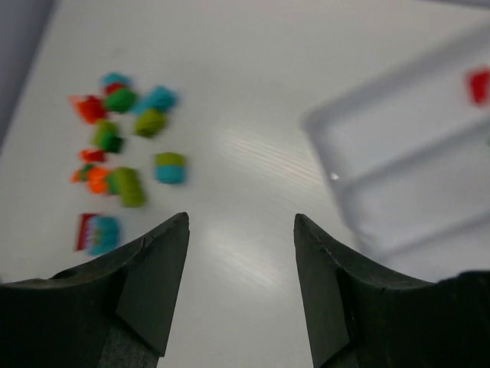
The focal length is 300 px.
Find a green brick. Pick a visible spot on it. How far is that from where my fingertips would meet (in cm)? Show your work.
Where the fingertips would meet: pixel (240, 220), depth ≈ 14.9 cm
Green brick: pixel (151, 120), depth ≈ 45.3 cm
Forward = object depth − fingertip depth = 45.3 − 14.9 = 30.4 cm
Right of the fingertips ≈ -14.4 cm
Down from the fingertips ≈ -11.2 cm
Distance = √(forward² + right² + down²) = √(30.4² + (-14.4)² + (-11.2)²) = 35.5 cm
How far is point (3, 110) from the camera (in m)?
0.679
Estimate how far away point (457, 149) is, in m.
0.306
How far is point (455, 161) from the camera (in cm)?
30.6
